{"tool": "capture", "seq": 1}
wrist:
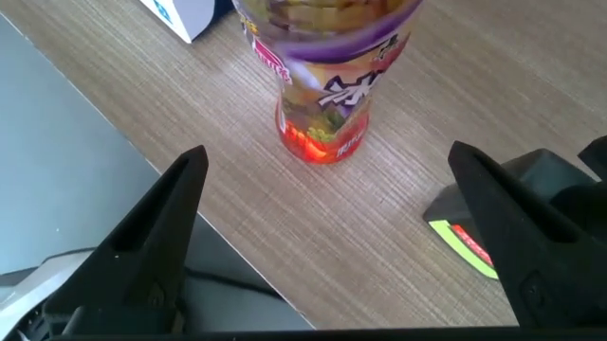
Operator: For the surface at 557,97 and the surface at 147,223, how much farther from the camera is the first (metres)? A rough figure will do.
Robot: 0.16 m
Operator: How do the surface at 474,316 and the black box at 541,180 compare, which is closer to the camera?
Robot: the black box at 541,180
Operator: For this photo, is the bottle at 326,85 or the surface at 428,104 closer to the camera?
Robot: the bottle at 326,85
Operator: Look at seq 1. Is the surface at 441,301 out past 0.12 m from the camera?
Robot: yes
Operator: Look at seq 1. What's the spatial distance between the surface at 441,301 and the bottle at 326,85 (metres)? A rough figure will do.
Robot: 0.18 m
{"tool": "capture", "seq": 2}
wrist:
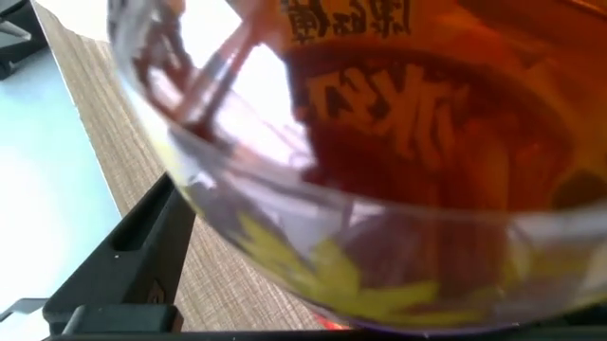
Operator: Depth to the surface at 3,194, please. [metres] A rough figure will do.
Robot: 1.11 m
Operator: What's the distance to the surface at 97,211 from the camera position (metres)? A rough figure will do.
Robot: 1.04 m
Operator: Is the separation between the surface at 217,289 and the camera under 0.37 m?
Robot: yes
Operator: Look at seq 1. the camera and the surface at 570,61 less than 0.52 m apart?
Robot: yes
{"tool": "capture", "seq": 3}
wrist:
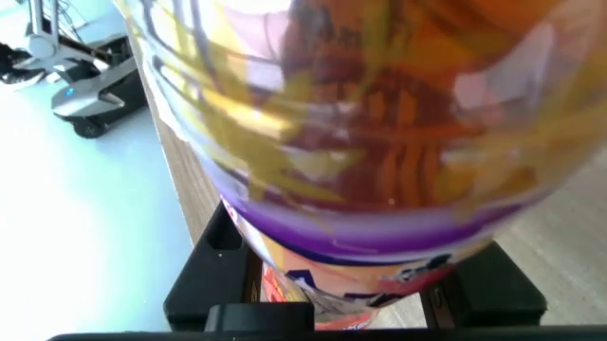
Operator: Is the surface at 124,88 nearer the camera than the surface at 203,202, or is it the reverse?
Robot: the surface at 203,202
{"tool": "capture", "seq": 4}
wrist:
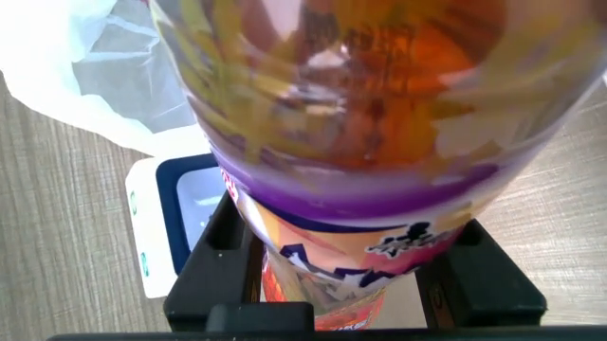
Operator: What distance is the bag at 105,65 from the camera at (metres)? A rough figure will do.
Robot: 0.26 m
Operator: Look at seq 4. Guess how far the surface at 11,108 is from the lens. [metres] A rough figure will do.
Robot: 0.23 m
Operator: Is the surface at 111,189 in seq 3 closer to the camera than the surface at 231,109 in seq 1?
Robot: no
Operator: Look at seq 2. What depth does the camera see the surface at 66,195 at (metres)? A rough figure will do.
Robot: 1.08 m
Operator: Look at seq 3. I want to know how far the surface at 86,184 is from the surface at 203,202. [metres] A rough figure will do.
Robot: 1.41 m
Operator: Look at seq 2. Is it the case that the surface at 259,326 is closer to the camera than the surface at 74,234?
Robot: yes
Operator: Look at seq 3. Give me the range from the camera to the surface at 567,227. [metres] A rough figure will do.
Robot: 0.25 m
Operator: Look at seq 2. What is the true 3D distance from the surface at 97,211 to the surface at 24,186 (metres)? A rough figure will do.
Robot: 0.33 m
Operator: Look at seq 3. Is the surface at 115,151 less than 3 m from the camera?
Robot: yes
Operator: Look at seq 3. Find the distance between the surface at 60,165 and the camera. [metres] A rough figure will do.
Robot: 1.52 m
